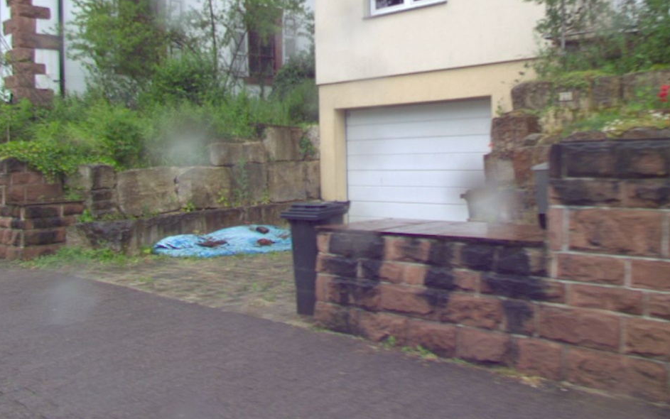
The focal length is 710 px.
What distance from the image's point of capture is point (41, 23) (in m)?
14.8

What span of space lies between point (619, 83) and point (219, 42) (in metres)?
11.0

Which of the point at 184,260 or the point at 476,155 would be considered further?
the point at 476,155

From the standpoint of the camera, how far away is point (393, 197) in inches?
467

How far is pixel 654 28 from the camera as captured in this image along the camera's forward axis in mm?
6967

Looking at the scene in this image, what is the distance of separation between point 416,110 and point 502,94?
1.81m

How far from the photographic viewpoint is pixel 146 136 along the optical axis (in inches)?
439

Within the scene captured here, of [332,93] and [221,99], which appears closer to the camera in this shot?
[332,93]

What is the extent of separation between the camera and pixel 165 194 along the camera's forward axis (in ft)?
35.3

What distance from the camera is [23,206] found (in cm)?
1027

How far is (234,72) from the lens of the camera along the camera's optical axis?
14.9 meters

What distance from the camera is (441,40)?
10.5 meters

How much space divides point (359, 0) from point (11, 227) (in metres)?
6.28

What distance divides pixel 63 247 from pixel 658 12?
801cm

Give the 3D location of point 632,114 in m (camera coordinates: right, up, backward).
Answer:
(2.66, 0.82, -6.19)

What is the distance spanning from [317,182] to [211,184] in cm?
207

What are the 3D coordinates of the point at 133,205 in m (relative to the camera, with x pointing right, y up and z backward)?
(-2.90, 0.07, -10.40)

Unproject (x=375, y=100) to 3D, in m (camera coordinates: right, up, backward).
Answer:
(0.67, 1.75, -11.60)

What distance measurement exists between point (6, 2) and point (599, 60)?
1228 centimetres

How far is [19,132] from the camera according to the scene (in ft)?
37.3

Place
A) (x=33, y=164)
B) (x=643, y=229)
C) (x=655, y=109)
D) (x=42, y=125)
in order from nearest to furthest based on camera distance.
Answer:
(x=643, y=229) < (x=655, y=109) < (x=33, y=164) < (x=42, y=125)

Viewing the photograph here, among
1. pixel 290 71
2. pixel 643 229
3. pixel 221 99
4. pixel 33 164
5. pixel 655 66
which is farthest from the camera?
pixel 290 71

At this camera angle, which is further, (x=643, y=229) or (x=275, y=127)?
(x=275, y=127)
